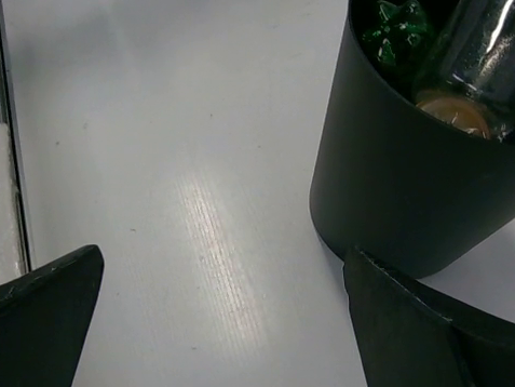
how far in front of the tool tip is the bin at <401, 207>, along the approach About 11.6 cm
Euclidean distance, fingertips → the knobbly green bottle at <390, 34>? About 25.1 cm
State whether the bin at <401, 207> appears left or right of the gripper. Right
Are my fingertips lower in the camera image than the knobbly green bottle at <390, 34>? Yes
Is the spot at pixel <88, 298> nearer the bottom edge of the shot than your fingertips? Yes
